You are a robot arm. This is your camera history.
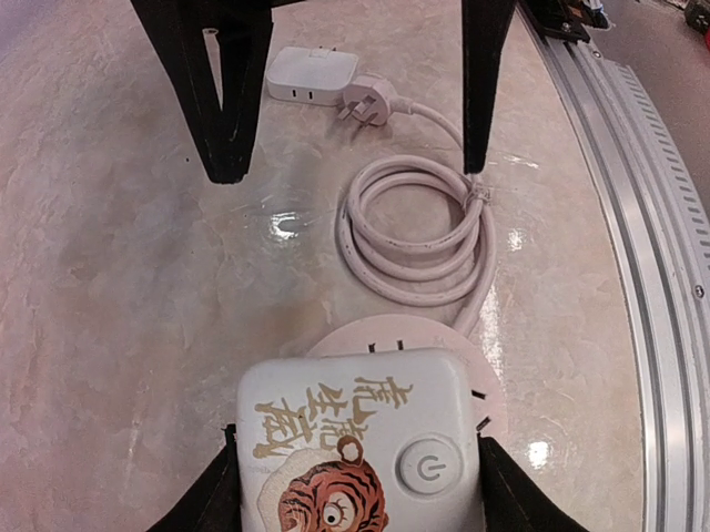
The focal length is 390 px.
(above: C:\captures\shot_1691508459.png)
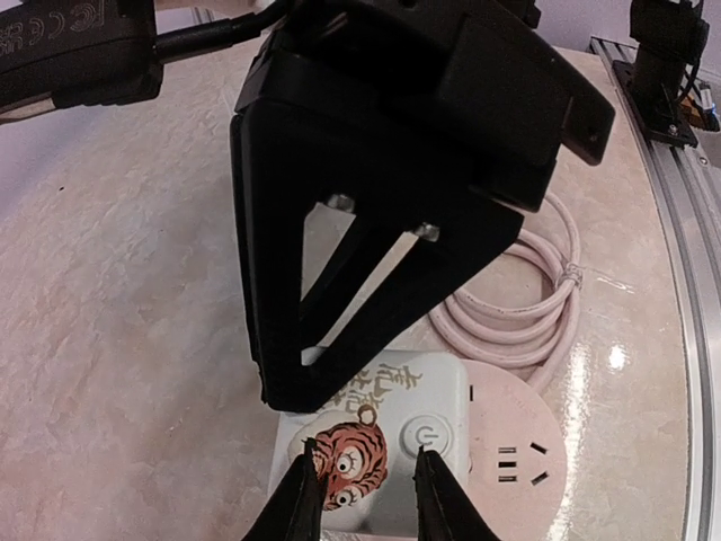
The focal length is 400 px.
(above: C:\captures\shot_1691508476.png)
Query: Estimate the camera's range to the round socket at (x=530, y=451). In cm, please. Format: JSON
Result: {"result_cm": 14.7}
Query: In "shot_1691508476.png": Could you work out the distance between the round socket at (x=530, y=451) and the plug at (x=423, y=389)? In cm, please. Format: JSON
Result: {"result_cm": 7.7}
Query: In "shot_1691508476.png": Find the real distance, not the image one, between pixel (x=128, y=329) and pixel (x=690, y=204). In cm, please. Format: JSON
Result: {"result_cm": 45.7}
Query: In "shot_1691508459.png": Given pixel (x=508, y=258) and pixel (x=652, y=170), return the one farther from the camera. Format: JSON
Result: {"result": "pixel (x=652, y=170)"}
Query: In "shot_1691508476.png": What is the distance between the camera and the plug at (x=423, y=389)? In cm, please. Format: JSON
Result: {"result_cm": 11.2}
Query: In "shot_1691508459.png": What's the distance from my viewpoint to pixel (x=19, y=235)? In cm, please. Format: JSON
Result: {"result_cm": 22.2}
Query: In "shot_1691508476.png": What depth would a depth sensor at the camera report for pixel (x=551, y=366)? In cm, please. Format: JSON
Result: {"result_cm": 19.0}
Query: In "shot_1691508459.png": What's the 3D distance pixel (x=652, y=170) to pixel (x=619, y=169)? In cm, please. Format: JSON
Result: {"result_cm": 4.1}
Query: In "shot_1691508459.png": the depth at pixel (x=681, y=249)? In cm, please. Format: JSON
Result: {"result_cm": 22.9}
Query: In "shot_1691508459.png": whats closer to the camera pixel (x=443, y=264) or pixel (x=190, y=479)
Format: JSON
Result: {"result": "pixel (x=190, y=479)"}
